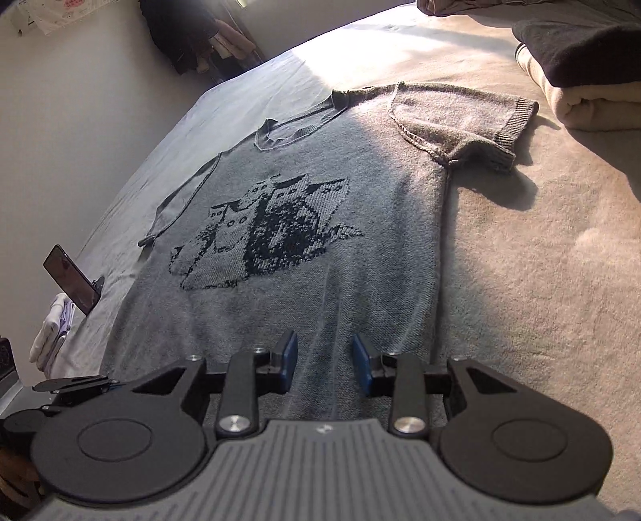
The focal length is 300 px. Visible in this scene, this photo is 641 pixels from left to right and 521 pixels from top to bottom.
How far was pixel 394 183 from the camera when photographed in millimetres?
233

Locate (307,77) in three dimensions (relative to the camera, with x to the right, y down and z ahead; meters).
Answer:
(-0.036, -0.462, 0.627)

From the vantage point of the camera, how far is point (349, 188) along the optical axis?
0.859 feet

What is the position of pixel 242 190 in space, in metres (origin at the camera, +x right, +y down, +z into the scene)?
(-0.107, -0.101, 0.383)

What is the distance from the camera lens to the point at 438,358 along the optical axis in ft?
0.477

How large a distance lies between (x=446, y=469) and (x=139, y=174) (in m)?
1.448

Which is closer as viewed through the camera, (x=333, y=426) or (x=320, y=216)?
(x=333, y=426)

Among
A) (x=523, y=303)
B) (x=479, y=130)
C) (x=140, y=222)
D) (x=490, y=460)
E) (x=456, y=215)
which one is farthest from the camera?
(x=140, y=222)

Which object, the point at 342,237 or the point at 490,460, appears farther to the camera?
the point at 342,237

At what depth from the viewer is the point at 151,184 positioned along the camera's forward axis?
31.06 inches

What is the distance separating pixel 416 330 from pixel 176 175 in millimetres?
709

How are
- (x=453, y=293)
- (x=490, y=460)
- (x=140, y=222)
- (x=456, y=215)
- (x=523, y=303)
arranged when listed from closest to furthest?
(x=490, y=460), (x=523, y=303), (x=453, y=293), (x=456, y=215), (x=140, y=222)

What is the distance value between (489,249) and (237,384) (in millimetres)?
165

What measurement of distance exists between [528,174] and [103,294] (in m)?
0.695

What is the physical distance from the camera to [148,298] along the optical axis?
1.134ft

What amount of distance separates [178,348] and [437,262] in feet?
0.791

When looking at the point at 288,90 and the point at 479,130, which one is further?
the point at 288,90

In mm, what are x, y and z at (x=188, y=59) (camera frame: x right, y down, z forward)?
(-1109, -1704, 1839)

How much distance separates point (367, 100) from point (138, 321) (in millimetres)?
426

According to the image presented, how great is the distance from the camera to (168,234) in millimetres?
434

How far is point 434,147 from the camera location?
22.8 cm

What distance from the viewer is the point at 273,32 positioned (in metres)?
1.921

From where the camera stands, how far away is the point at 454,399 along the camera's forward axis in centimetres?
7.3
